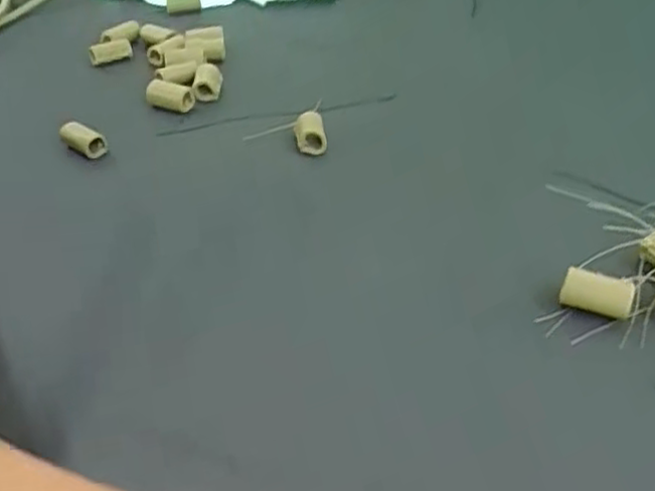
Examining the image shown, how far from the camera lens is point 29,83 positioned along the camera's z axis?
36.2 centimetres

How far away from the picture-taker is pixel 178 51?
1.232ft

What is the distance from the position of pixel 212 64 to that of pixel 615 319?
228 mm

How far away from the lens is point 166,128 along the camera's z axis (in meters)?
0.332

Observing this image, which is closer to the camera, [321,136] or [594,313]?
[594,313]

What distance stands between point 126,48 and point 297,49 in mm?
91

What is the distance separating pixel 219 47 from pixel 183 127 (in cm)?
6.8

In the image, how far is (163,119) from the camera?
34.0 cm

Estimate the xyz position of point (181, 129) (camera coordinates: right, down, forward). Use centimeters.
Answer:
(-6.5, -5.2, 32.9)

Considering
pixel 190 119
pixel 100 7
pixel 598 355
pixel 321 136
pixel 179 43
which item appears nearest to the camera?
pixel 598 355

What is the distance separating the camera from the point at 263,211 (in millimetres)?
294

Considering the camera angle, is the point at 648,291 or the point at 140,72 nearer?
the point at 648,291

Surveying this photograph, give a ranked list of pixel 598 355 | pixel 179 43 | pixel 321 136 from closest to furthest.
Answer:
pixel 598 355 < pixel 321 136 < pixel 179 43

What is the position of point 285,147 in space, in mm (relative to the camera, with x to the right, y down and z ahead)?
(-17, -40, 303)

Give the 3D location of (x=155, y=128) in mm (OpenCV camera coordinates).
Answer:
(-78, -53, 332)

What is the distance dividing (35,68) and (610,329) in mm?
287

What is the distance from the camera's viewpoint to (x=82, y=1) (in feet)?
1.576

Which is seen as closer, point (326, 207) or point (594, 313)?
point (594, 313)

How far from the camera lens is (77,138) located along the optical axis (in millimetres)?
307

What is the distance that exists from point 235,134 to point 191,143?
0.020 m

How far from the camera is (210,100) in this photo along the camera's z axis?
35.0 cm

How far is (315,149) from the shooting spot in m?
0.302

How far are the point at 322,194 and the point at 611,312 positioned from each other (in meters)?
0.122
